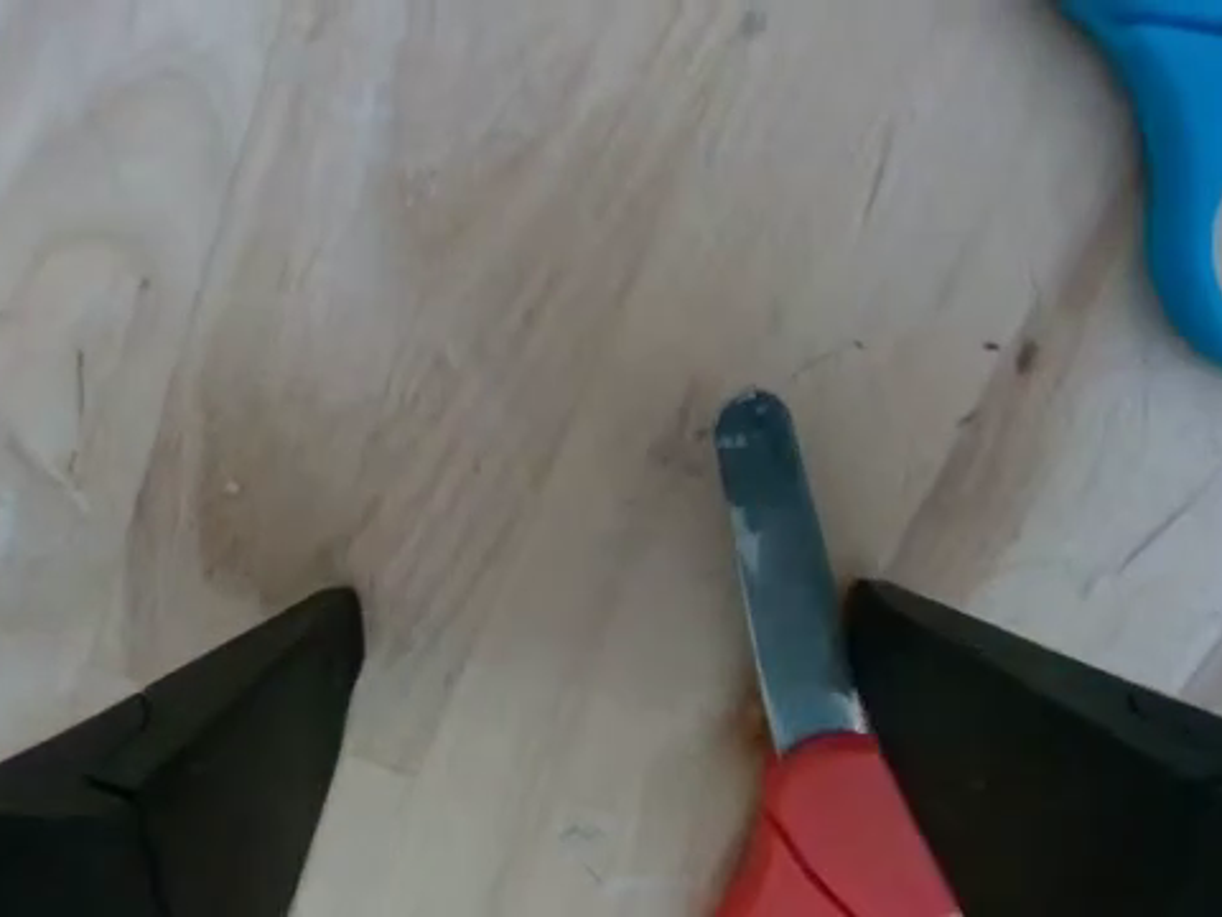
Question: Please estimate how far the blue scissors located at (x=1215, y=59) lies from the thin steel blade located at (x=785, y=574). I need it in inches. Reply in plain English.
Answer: Straight line: 2.6 in.

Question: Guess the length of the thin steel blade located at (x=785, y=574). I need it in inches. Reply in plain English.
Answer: around 1.6 in

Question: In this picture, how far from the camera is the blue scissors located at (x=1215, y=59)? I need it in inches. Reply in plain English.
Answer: 3.1 in or so.

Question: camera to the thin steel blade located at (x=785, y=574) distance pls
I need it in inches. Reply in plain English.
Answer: 3.7 in.

